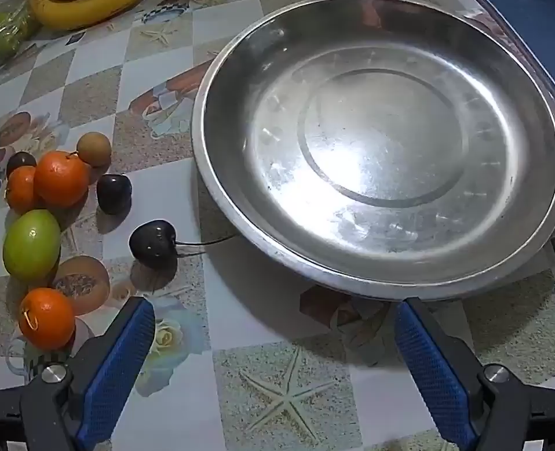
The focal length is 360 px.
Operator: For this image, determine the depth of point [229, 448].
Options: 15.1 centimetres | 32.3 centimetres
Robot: 15.1 centimetres
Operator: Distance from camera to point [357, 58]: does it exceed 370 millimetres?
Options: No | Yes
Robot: No
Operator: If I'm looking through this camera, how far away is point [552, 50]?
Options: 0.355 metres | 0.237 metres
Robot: 0.237 metres
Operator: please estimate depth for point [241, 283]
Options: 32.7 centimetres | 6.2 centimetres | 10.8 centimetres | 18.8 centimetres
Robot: 18.8 centimetres
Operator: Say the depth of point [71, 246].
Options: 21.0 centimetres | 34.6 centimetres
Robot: 21.0 centimetres
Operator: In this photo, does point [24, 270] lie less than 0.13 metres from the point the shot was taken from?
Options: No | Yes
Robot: No
